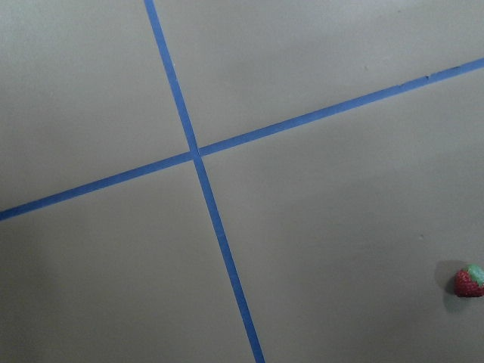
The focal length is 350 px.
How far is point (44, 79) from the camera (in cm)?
38.9
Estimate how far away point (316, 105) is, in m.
0.381
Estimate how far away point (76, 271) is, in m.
0.384
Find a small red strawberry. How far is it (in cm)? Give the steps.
Location: (470, 279)
Endpoints: (469, 265), (469, 296)
Span in the image = 296 − 265 = 31 px
Real span ≈ 3.1 cm
Distance from the camera = focal length × real span ÷ span in the image = 350 × 3.1 ÷ 31 = 35.0 cm
